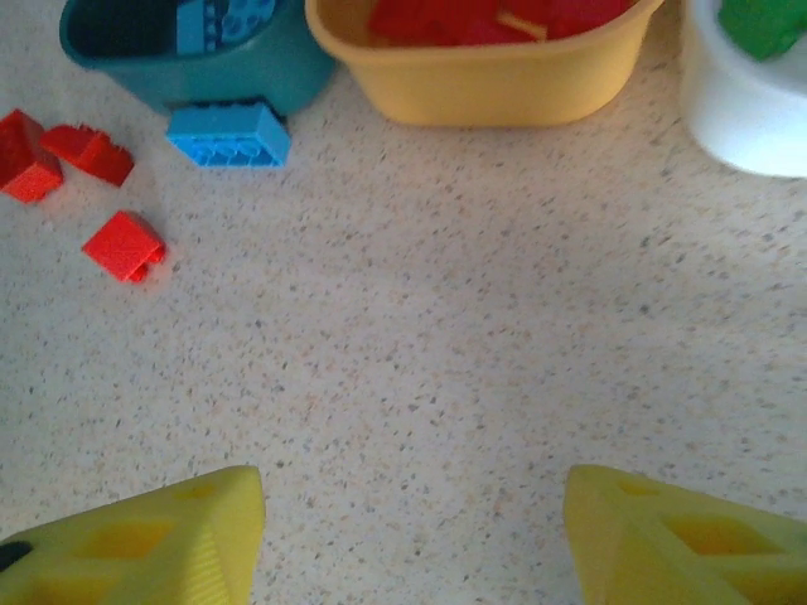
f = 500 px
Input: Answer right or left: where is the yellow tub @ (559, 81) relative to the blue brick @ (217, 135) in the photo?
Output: right
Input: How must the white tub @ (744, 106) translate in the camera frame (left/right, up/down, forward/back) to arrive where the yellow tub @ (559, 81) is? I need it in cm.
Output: left: 5.6 / up: 2.4 / forward: 3.4
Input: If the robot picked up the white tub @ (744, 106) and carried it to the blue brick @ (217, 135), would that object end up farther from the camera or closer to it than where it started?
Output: farther
